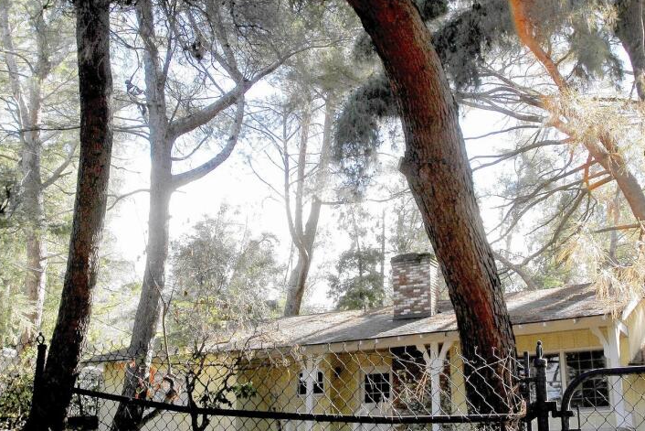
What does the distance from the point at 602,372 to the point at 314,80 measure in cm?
960

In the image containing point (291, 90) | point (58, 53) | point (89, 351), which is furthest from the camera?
point (58, 53)

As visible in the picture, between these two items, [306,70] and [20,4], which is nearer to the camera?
[306,70]

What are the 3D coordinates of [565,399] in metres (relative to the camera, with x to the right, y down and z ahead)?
(0.92, 0.69, 2.63)

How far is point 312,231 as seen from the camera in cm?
2320

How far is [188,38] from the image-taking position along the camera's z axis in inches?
218

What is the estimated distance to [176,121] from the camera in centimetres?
1313

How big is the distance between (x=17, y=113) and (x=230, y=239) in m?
7.79

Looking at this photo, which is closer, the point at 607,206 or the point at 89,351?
the point at 89,351

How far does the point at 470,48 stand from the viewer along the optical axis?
918cm

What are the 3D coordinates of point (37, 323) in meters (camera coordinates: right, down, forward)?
(-7.17, 2.71, 17.67)

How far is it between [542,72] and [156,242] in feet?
23.9

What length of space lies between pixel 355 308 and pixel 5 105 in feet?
41.3

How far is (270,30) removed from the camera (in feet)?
19.8

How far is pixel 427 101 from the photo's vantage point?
18.8 ft

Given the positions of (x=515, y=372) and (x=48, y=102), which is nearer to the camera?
(x=515, y=372)

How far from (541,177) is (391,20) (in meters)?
8.17

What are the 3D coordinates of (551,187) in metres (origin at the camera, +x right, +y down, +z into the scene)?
(4.28, -0.53, 12.90)

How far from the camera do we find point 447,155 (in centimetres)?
576

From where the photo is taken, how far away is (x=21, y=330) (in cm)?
1618

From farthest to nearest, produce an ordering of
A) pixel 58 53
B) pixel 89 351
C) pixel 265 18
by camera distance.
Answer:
pixel 58 53
pixel 89 351
pixel 265 18

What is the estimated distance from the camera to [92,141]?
8.61m

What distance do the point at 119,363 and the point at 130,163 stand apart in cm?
675
